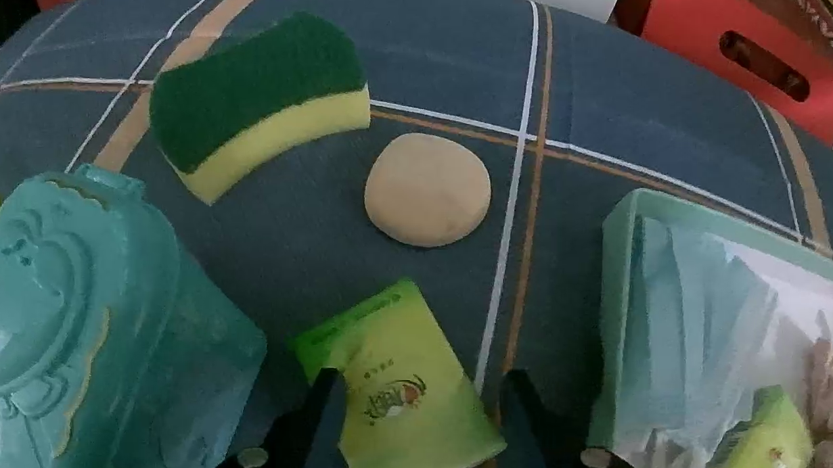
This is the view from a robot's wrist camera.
How wide does the round beige puff at (428, 192) measure in meters? A rough figure will do. Leave out the unit. -> 0.05
Is the green-and-yellow sponge at (259, 101) nearer to the camera than the green tissue pack at (408, 405), or the other way round? -> green tissue pack
How far does the teal plastic container at (70, 344) lie from the point of view of this shot in meters? A rough figure will do. Leave out the unit. -> 0.06
What depth does the camera see the mint box at (618, 243) at in meters? A rough figure will do. Leave out the unit. -> 0.14
